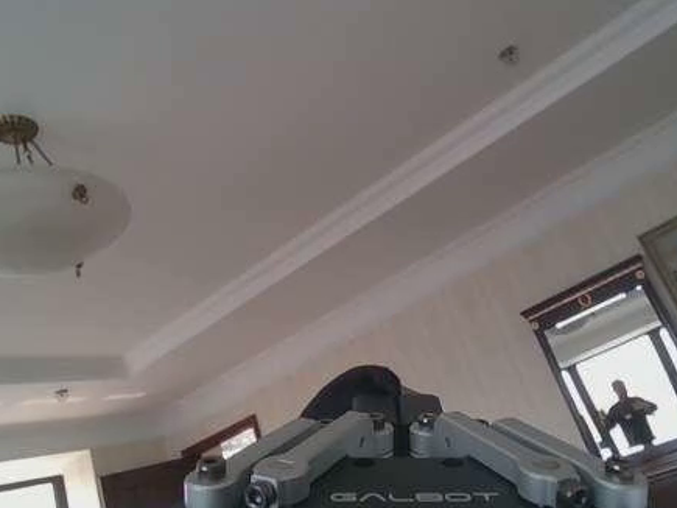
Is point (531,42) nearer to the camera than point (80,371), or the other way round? point (531,42)
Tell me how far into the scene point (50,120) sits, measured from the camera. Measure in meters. 2.0
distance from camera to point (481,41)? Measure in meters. 2.4
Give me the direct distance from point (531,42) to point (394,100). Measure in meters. 0.6
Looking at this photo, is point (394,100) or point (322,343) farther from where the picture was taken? point (322,343)
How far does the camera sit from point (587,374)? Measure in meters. 3.3
